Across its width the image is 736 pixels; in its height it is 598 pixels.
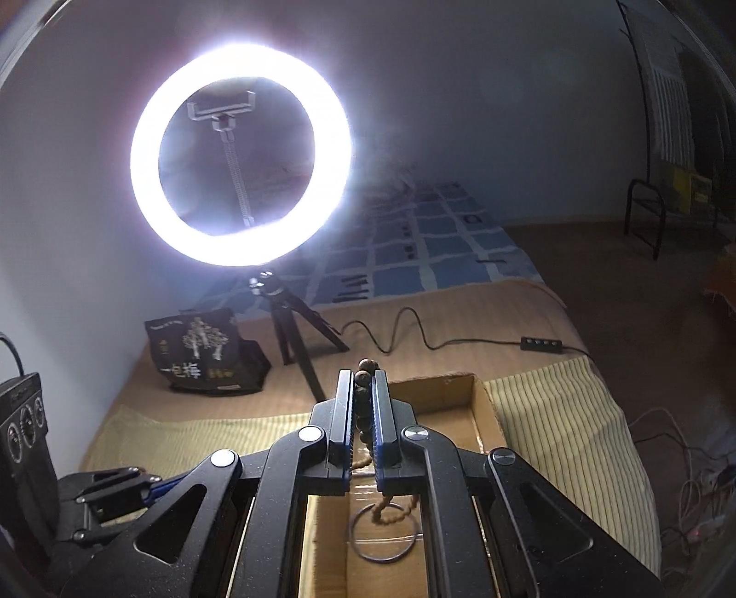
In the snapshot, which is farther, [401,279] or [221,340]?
[401,279]

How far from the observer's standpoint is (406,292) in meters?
0.576

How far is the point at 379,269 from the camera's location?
0.691m

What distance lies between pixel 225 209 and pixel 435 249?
56.5cm

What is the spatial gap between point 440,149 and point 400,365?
50.60 inches

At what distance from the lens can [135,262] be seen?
0.619 meters

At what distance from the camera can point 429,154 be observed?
1.287 metres

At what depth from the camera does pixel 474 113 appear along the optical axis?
3.777 ft

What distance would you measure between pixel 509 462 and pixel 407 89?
154.9cm

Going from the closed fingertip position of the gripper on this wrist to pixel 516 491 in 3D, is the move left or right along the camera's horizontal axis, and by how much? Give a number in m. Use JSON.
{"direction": "right", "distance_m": 0.037}

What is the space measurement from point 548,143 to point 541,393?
1591 mm

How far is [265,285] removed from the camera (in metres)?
0.340

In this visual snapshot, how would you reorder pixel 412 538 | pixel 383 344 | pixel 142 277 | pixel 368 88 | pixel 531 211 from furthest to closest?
pixel 531 211, pixel 368 88, pixel 142 277, pixel 383 344, pixel 412 538

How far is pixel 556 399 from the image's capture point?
277 mm

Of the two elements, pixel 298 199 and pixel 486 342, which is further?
pixel 486 342

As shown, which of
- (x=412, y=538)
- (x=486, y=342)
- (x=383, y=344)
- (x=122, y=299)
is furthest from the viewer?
(x=122, y=299)

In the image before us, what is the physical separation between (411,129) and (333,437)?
1.496 meters

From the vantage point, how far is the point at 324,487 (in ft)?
0.218

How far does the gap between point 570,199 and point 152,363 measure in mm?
2113

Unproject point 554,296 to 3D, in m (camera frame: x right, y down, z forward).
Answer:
(0.359, -0.016, 0.438)

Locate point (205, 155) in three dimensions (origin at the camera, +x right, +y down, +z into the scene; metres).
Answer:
(-0.170, -0.163, 0.242)

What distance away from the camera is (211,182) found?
259mm

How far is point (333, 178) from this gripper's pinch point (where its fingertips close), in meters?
0.216

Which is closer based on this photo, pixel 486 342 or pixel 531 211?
pixel 486 342

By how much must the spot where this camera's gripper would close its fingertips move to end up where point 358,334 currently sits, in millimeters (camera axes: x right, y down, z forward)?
(-8, 14, 364)

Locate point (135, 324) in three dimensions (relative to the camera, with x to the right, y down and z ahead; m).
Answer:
(-0.620, 0.051, 0.593)

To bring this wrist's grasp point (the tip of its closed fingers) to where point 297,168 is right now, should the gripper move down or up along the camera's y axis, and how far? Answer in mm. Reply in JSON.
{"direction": "up", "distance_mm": 176}
